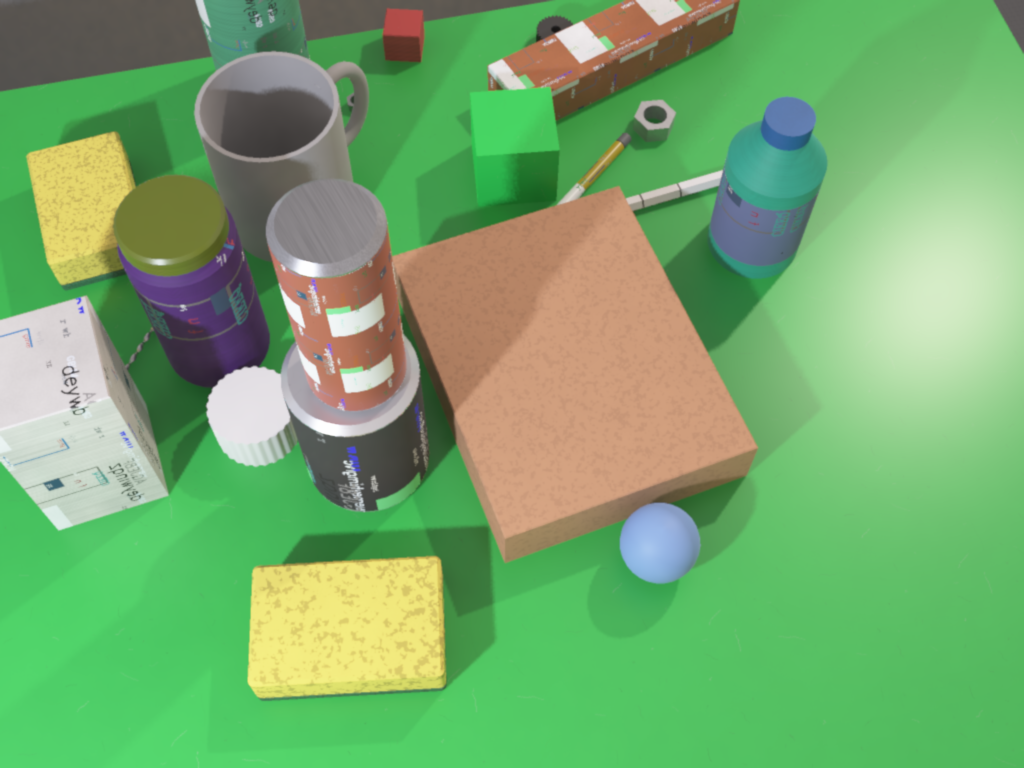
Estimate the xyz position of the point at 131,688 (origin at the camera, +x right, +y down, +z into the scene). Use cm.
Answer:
(-21.1, 16.9, 68.6)

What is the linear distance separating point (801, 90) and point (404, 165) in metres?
0.29

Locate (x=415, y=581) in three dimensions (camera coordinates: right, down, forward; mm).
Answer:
(-53, 109, 682)

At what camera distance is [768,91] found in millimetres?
897

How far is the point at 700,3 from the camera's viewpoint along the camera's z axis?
2.922 ft

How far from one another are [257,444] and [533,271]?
200 mm

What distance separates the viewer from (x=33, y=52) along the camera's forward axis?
121.5 centimetres

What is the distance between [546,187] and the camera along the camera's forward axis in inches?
32.85

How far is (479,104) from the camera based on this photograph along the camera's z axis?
32.25 inches

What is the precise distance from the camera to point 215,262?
675 millimetres

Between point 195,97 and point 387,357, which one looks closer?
point 387,357

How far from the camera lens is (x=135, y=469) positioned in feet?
2.30

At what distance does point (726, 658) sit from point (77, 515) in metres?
0.38

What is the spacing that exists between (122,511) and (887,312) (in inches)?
19.59

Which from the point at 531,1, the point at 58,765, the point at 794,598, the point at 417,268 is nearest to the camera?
the point at 58,765

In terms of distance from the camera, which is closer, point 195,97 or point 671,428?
point 671,428

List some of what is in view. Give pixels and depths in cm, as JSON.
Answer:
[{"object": "mug", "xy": [275, 124], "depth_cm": 82.5}, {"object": "can", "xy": [339, 291], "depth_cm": 54.2}]

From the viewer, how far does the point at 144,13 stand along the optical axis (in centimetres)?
120.5
